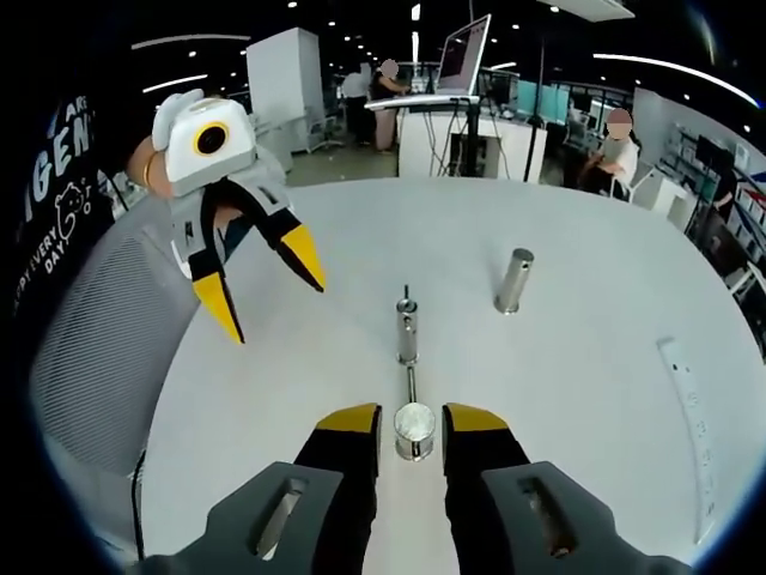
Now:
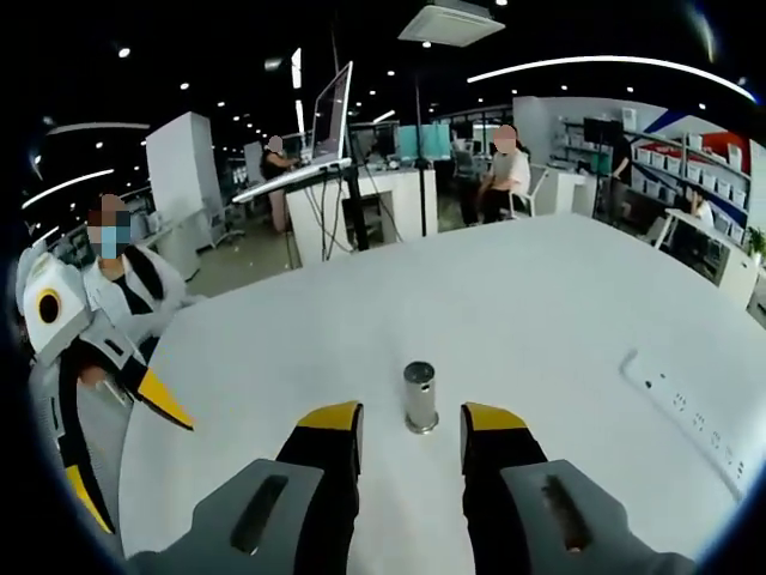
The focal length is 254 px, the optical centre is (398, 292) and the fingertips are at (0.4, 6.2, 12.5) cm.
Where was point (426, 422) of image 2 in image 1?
[511, 304]
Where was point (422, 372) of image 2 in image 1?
[525, 255]
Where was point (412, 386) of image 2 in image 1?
[515, 263]
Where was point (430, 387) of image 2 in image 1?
[527, 269]
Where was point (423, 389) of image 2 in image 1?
[523, 268]
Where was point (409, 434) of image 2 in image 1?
[495, 312]
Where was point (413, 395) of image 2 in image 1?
[511, 274]
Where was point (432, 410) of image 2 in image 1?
[518, 298]
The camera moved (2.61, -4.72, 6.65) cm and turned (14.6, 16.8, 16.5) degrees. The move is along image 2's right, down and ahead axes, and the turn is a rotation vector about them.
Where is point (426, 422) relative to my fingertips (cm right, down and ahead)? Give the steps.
Same point in image 1: (511, 304)
Lens distortion: too large to triangulate
Estimated depth ~ 17.2 cm
Right of the camera ~ 2.1 cm
Down from the camera ~ 9.8 cm
Offset = (right, down, depth) - fingertips = (2.1, 9.8, 17.2) - (0.4, 6.2, 12.5) = (1.7, 3.6, 4.7) cm
If I closed now, would that point be between the fingertips? no
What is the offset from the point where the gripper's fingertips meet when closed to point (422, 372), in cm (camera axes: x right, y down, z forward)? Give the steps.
Same point in image 1: (525, 255)
Lens distortion: too large to triangulate
Estimated depth ~ 15.3 cm
Right of the camera ~ 1.5 cm
Down from the camera ~ 5.0 cm
Offset = (right, down, depth) - fingertips = (1.5, 5.0, 15.3) - (0.4, 6.2, 12.5) = (1.1, -1.2, 2.8) cm
If I closed now, would that point be between the fingertips? no
